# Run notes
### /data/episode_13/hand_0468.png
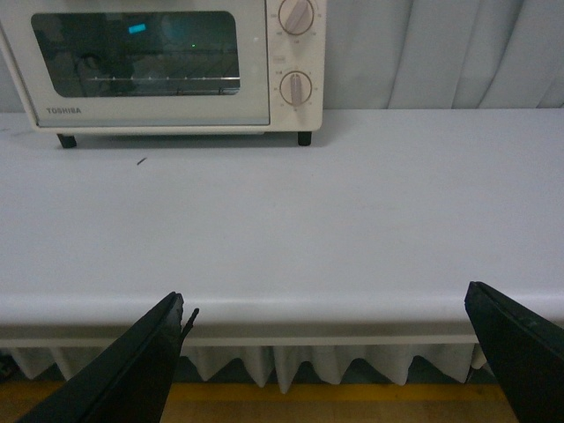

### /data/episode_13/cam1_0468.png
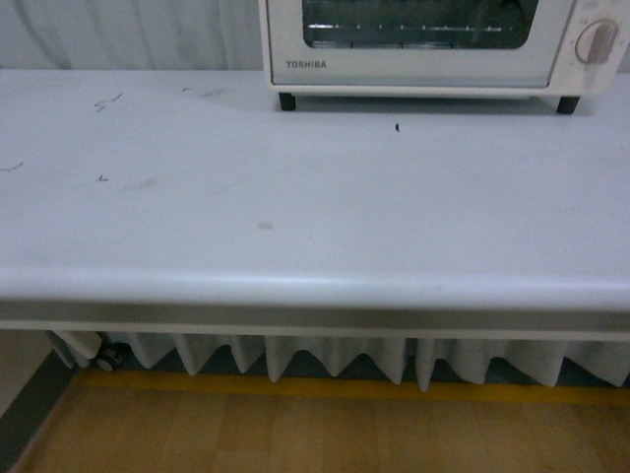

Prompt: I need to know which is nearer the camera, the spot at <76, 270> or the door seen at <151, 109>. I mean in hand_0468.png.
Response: spot at <76, 270>

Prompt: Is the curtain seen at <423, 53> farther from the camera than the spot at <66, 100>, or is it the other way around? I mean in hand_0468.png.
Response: curtain seen at <423, 53>

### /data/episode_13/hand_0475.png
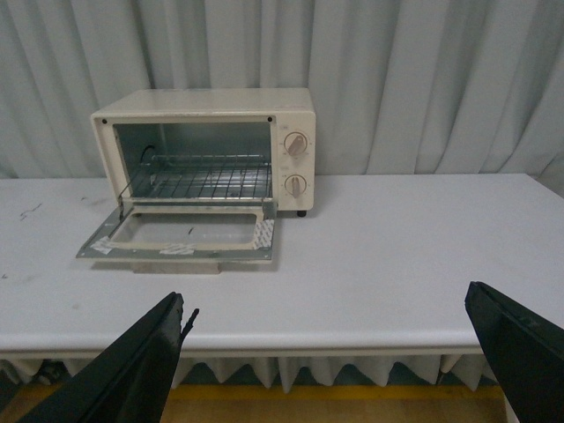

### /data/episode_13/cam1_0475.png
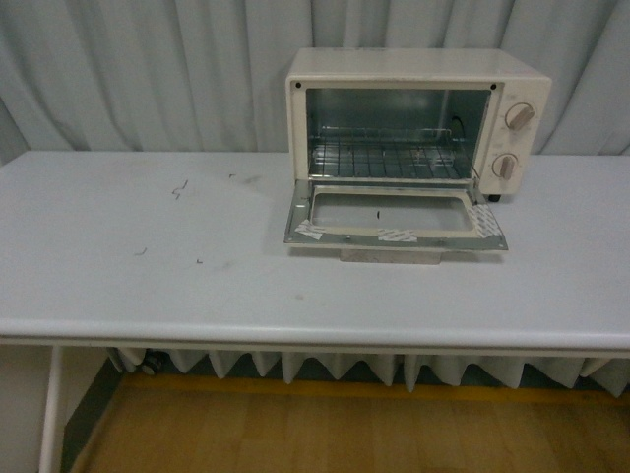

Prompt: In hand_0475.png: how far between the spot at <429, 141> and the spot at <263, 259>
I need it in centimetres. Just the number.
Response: 51.0

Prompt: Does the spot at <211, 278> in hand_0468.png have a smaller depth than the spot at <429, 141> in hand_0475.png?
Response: yes

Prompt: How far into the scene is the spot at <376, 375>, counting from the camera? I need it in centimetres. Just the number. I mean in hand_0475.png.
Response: 91.9

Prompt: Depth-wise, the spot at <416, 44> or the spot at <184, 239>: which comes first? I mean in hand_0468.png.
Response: spot at <184, 239>

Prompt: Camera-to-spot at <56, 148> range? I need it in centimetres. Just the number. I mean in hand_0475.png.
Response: 78.6

